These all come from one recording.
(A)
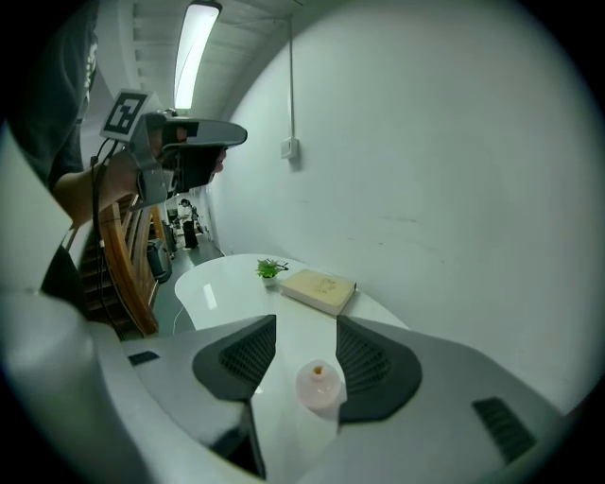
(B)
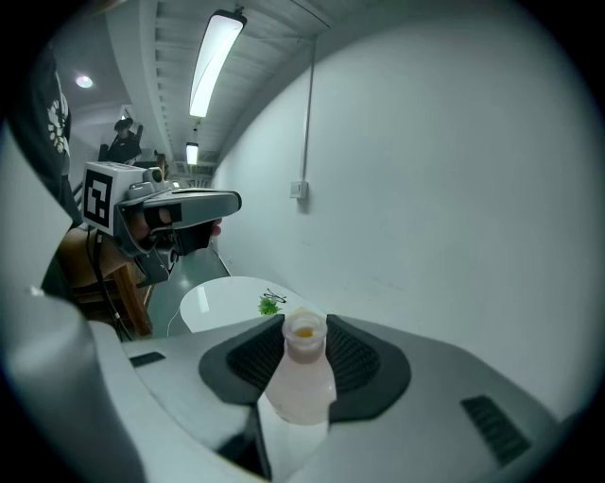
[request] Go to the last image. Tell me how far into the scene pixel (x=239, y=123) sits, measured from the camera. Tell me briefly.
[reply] Close to 1479 mm.
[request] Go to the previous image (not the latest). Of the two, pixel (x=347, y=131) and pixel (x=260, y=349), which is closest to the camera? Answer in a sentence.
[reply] Pixel (x=260, y=349) is closer to the camera.
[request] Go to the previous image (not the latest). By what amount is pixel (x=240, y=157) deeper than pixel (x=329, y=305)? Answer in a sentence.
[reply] It's 747 mm deeper.
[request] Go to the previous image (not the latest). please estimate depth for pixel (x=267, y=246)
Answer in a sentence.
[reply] The camera is 1013 mm from pixel (x=267, y=246).
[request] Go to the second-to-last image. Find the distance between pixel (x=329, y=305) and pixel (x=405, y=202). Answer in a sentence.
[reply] They're about 348 mm apart.
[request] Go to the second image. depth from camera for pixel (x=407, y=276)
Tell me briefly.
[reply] About 368 mm.
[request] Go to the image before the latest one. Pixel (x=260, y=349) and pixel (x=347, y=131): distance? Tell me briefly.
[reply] Around 583 mm, point to point.
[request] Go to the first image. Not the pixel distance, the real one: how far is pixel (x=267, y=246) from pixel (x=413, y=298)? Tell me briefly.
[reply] Somewhere around 896 mm.
